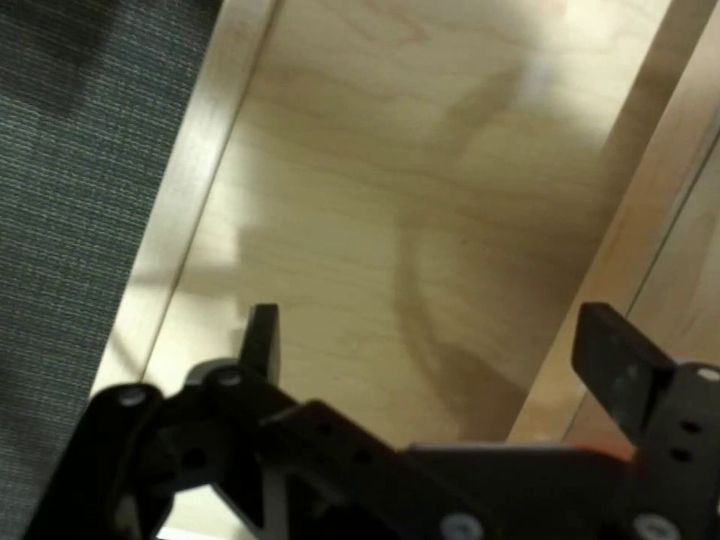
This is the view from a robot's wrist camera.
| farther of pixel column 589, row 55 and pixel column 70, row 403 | pixel column 70, row 403 |
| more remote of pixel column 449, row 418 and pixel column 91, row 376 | pixel column 91, row 376 |
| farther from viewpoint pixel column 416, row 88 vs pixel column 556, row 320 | pixel column 556, row 320 |
